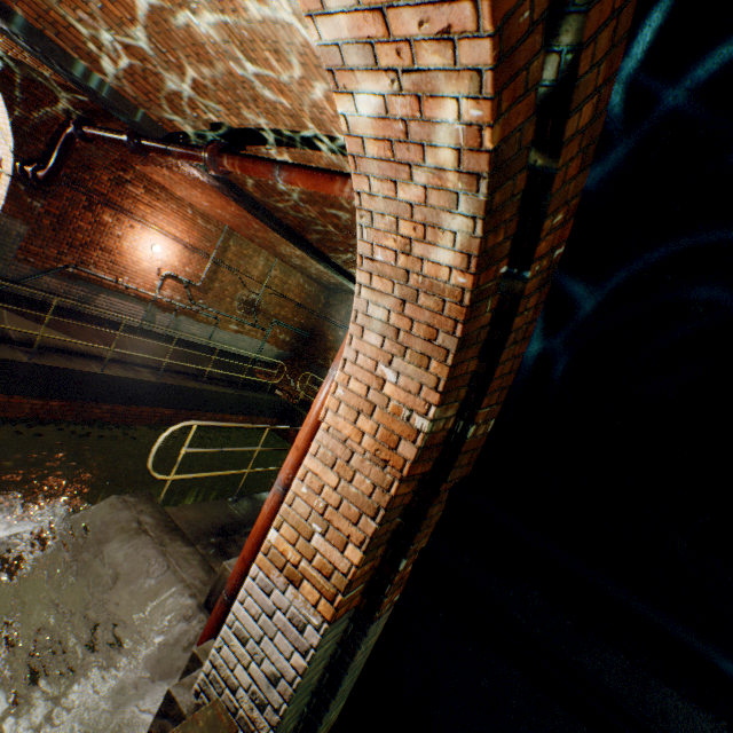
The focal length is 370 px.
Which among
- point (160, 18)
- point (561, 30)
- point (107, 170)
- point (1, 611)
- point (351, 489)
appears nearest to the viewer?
point (561, 30)

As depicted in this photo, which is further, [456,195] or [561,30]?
[456,195]

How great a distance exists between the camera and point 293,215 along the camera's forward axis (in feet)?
21.2

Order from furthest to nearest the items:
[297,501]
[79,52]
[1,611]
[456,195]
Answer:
1. [79,52]
2. [1,611]
3. [297,501]
4. [456,195]

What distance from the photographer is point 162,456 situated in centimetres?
1007

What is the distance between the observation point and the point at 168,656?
2936 millimetres

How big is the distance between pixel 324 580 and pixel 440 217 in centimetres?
211

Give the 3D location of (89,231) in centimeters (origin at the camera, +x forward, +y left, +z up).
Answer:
(864, 652, 317)

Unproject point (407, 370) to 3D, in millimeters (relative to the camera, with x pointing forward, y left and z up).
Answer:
(2055, -228, -22)

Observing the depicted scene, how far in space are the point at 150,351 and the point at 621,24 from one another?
11.4 meters

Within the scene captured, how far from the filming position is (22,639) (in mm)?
2736

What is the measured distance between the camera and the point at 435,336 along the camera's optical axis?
190 cm

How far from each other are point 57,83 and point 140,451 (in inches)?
305

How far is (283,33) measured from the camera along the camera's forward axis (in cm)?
255

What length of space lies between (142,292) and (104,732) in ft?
32.3

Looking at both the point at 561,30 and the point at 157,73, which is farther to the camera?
the point at 157,73

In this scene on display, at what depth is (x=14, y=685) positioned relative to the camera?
2.48 metres

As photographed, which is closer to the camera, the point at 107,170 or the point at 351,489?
the point at 351,489

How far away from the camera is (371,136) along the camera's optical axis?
1542 millimetres

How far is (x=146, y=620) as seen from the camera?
3131mm

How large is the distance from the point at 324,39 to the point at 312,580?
266 cm

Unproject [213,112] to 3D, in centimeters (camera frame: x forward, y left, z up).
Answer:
(422, 176, 292)

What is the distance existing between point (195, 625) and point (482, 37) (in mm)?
4200
